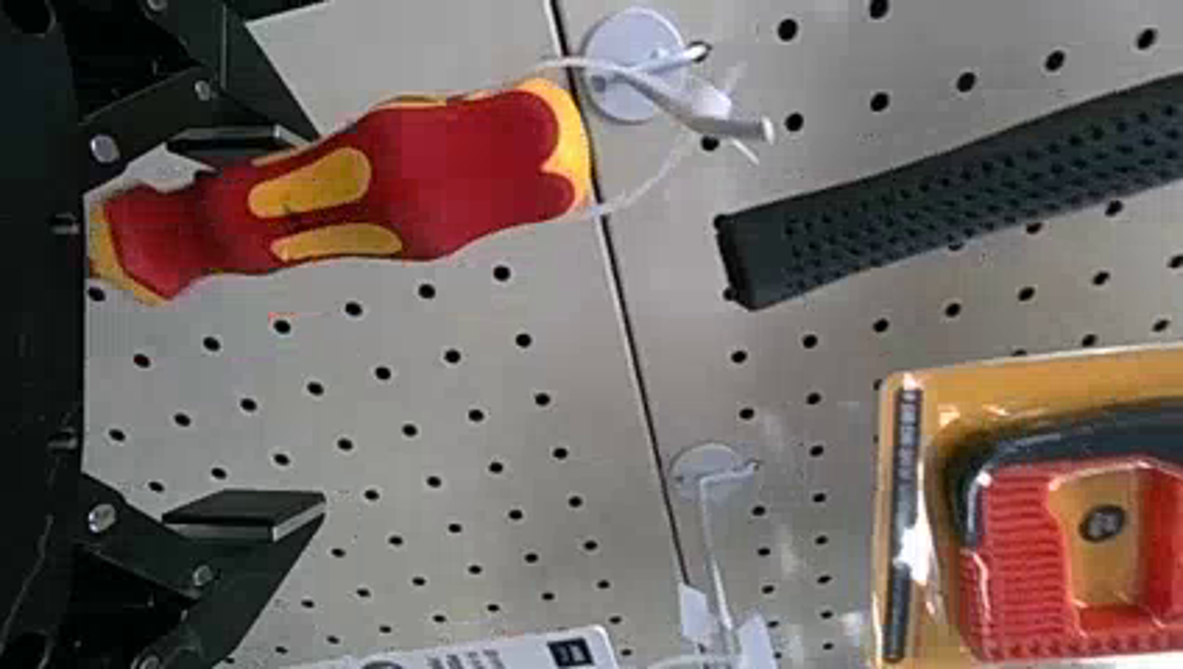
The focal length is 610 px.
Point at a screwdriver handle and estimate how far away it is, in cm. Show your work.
Pixel: (475, 160)
Edge pixels: (98, 229), (586, 152)
Size in pixels = √((586 - 98)² + (229 - 152)²) = 494 px
True size ≈ 9.5 cm
Distance from the camera = focal length × true size / size in pixels = 610 × 9.5 / 494 = 11.7 cm
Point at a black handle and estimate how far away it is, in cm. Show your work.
Pixel: (947, 190)
Edge pixels: (946, 152), (972, 238)
Size in pixels = √((972 - 946)² + (238 - 152)²) = 90 px
True size ≈ 2.1 cm
Distance from the camera = focal length × true size / size in pixels = 610 × 2.1 / 90 = 14.2 cm
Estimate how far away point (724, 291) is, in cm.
23.2
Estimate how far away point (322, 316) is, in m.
0.23
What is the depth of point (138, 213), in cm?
11.7
